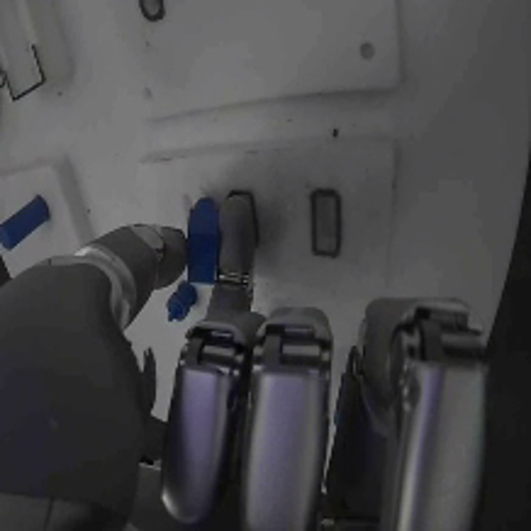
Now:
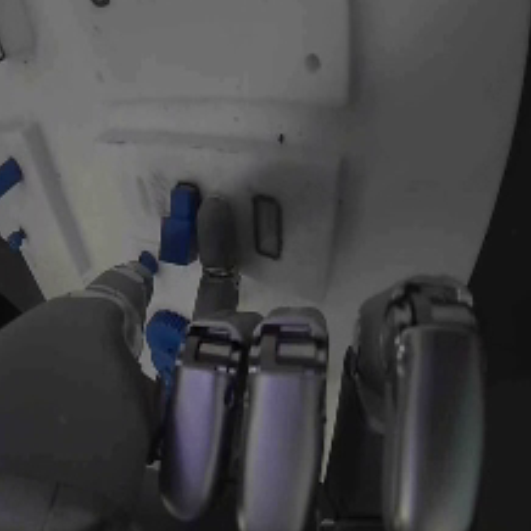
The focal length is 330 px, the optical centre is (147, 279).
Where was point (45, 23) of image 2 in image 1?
[85, 48]
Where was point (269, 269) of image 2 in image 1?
[324, 268]
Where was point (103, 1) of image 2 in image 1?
[157, 15]
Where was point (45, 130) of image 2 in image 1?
[77, 164]
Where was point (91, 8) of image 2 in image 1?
[143, 23]
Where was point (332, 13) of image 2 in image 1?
[380, 4]
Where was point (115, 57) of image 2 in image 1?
[166, 69]
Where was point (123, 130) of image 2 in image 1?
[167, 150]
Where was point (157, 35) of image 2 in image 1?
[213, 42]
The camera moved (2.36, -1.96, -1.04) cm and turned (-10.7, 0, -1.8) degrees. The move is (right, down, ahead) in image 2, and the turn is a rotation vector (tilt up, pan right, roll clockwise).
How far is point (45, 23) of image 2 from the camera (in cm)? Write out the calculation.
Match in image 1: (85, 48)
Lens distortion: too large to triangulate
Depth by eye ~ 14.4 cm
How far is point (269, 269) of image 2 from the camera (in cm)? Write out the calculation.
Match in image 1: (324, 268)
Lens distortion: too large to triangulate
Depth by eye ~ 13.2 cm
